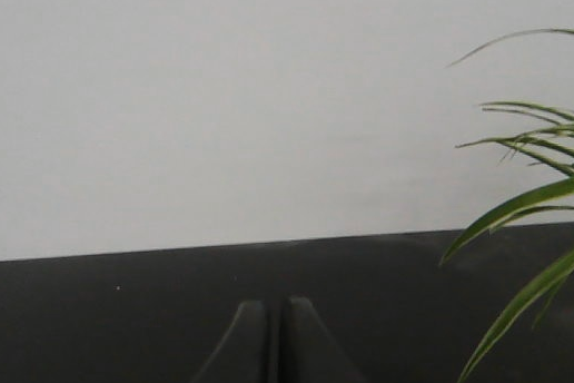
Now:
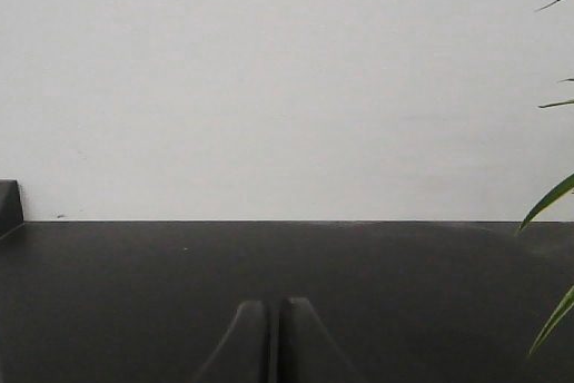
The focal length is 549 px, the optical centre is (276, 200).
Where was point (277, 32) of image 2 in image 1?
[199, 60]
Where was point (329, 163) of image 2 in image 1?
[261, 185]
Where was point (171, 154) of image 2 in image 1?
[98, 186]
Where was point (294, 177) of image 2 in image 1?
[226, 202]
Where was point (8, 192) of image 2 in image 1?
out of view
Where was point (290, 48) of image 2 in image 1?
[214, 75]
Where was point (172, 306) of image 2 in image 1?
[107, 363]
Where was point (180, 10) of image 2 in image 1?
[96, 40]
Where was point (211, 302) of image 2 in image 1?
[148, 353]
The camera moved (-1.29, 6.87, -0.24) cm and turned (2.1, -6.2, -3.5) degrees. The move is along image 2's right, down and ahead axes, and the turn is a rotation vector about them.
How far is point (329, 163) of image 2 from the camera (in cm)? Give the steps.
In image 1: (261, 185)
Lens distortion: small
Corrected for the turn = (261, 185) rotated by (-2.1, 6.2, 3.5) degrees = (321, 206)
Parallax in y = 206 - 163 = 43 px
Pixels from centre = 206 - 200 = 6 px
Depth = (focal length · move down - pixels from centre · move ahead) / parallax = (549 · 6.87 - 6 · (-0.24)) / 43 = (3771.63 - (-1.44)) / 43 = 3773.07 / 43 = 87.7 cm
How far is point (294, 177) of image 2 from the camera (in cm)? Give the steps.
In image 1: (226, 202)
Lens distortion: small
Corrected for the turn = (226, 202) rotated by (-2.1, 6.2, 3.5) degrees = (285, 221)
Parallax in y = 221 - 177 = 44 px
Pixels from centre = 221 - 200 = 21 px
Depth = (focal length · move down - pixels from centre · move ahead) / parallax = (549 · 6.87 - 21 · (-0.24)) / 44 = (3771.63 - (-5.04)) / 44 = 3776.67 / 44 = 85.8 cm
